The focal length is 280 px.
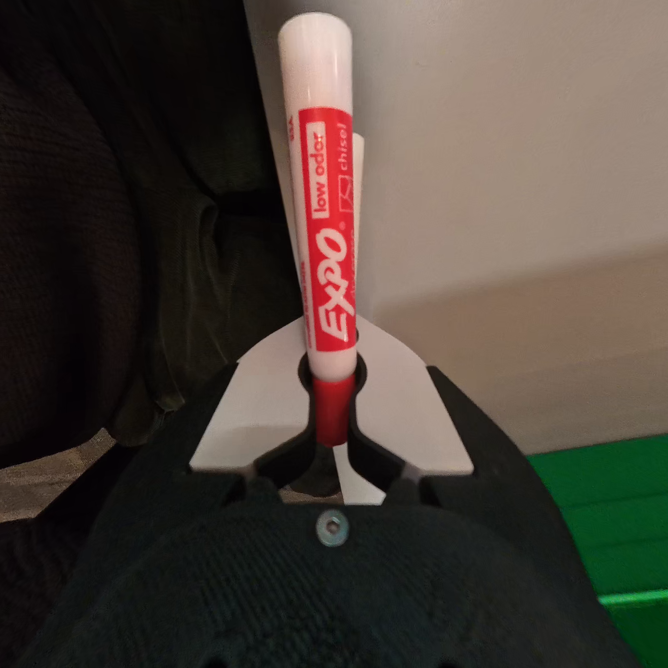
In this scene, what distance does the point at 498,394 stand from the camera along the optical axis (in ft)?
0.690

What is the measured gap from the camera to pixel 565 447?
0.220 meters

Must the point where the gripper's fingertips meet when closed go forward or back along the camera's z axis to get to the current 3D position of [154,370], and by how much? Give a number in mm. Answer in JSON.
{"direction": "forward", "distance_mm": 123}

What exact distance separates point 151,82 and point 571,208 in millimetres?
313

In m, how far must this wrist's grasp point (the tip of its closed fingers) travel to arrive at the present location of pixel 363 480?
0.163

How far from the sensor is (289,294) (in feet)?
0.882

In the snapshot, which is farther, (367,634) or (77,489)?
(77,489)

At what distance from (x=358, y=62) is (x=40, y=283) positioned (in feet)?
0.753

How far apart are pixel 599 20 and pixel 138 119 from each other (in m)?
0.300

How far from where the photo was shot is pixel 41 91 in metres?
0.169

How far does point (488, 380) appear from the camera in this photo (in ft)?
0.681

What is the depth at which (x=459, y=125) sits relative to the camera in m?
0.164

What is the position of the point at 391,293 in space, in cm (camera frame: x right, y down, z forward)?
(4.0, -2.8, 19.3)

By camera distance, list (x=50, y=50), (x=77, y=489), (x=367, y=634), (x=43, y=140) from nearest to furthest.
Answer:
(x=367, y=634)
(x=43, y=140)
(x=50, y=50)
(x=77, y=489)

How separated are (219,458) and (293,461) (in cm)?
1.8

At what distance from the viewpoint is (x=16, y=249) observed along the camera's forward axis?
0.522 ft

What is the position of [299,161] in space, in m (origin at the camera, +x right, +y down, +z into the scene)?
(-0.009, -0.046, 0.074)

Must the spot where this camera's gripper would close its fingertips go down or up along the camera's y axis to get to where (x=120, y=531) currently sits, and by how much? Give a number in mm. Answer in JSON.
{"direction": "down", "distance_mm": 44}

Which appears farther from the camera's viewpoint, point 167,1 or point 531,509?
point 167,1

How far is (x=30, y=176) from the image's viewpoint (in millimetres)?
158

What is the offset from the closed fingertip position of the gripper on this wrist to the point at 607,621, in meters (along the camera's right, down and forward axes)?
(0.043, 0.052, -0.102)

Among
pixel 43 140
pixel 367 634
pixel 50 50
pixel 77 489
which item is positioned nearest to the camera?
pixel 367 634

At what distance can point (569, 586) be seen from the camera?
0.047m

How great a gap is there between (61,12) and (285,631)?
1.155 feet

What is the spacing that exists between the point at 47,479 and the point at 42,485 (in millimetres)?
38

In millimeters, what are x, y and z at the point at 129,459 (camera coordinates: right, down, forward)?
(-245, 150, 336)

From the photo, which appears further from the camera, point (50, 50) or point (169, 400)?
point (169, 400)
